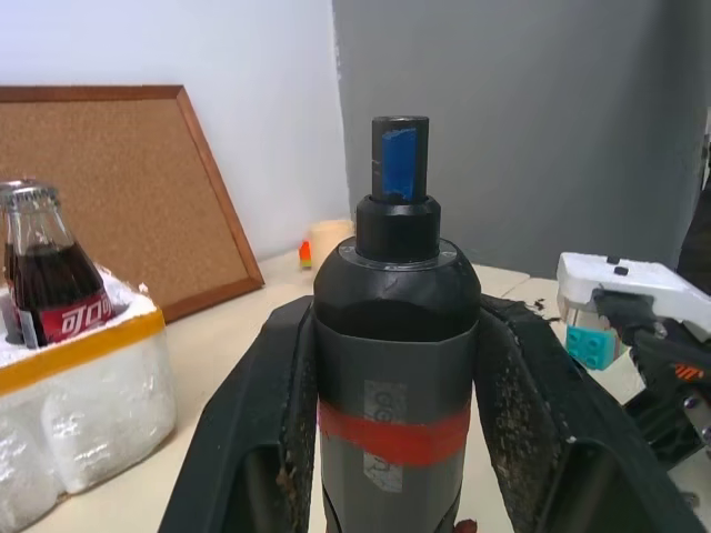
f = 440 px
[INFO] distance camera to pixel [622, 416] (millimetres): 63
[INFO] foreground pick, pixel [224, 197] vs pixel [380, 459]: pixel [380, 459]
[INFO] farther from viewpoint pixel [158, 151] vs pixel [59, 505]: pixel [158, 151]
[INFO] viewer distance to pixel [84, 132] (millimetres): 512
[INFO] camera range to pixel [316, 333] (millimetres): 90
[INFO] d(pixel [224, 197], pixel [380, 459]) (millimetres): 583
